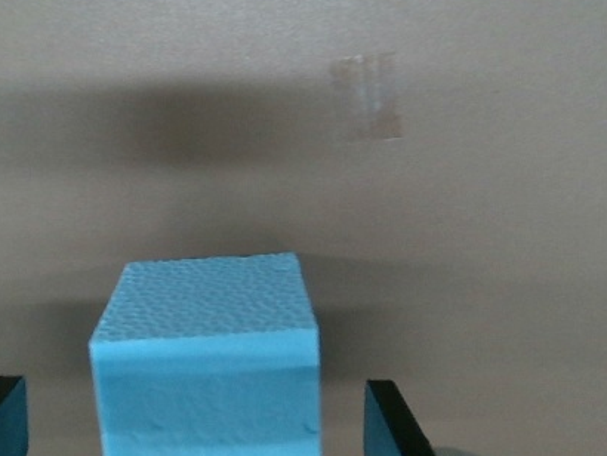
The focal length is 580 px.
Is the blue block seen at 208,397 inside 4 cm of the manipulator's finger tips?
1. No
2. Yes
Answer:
2
